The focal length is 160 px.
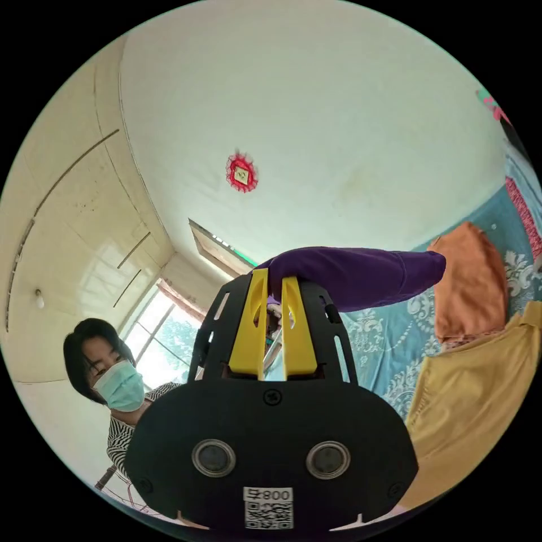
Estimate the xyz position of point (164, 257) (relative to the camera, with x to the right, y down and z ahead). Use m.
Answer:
(-2.911, -0.526, 3.633)

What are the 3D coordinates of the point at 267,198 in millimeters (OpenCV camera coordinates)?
(-44, -584, 1095)

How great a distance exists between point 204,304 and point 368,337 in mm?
3923

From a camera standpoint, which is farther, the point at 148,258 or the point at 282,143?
the point at 148,258

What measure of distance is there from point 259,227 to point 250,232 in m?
0.16

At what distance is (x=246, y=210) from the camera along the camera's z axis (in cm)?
132.4

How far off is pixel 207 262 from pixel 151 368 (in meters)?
3.67

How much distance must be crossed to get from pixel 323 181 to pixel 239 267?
1.99m

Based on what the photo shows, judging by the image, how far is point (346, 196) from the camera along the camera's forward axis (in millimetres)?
790

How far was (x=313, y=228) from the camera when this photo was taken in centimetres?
112.2

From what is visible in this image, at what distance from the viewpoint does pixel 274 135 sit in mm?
667

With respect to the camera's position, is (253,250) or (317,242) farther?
(253,250)

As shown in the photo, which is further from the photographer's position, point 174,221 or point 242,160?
point 174,221

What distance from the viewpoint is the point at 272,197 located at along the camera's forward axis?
1069 mm

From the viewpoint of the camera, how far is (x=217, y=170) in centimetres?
106.3

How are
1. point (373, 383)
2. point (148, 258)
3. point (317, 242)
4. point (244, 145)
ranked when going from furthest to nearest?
point (148, 258) > point (317, 242) > point (244, 145) > point (373, 383)

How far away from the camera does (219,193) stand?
1.29 metres

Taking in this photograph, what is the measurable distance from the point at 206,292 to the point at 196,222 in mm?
2463

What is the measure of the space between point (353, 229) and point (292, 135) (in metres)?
0.68

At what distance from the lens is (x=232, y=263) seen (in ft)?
8.53

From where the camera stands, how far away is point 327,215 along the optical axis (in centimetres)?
96.8

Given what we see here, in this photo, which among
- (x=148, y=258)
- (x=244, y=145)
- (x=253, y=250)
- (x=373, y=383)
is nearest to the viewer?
(x=373, y=383)

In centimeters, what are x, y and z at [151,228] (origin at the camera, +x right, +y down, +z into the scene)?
(-254.3, -99.9, 263.8)
